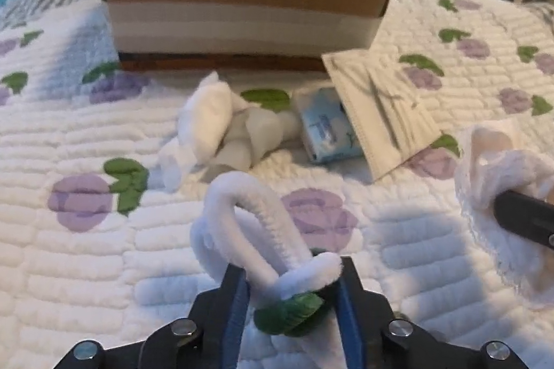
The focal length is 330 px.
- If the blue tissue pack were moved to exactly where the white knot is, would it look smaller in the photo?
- No.
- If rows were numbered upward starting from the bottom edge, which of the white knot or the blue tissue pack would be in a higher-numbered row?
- The blue tissue pack.
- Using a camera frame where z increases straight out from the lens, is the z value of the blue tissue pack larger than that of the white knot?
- Yes.
